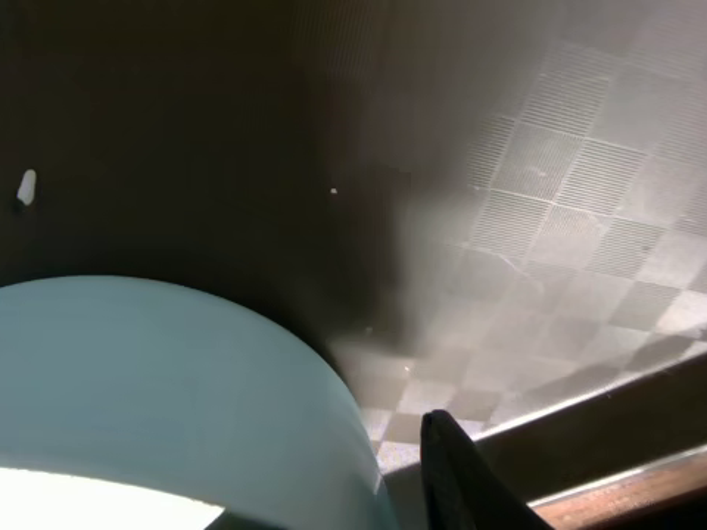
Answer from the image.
closest between the rice grain at pixel (27, 187) and the bowl wall at pixel (124, 398) = bowl wall
camera depth of the spot at pixel (622, 448) (meters) = 0.110
the rice grain at pixel (27, 187) to the bowl wall at pixel (124, 398) dist (meters) = 0.046
direct distance the spot at pixel (370, 242)–the spot at pixel (522, 106) (meters) = 0.034
camera range to the spot at pixel (370, 242) (meters) = 0.088
camera-to-spot at pixel (448, 152) distance (meters) = 0.078
closest between the spot at pixel (522, 106) and the spot at pixel (320, 312) = spot at pixel (522, 106)
the spot at pixel (217, 224) observed depth (meters) = 0.086
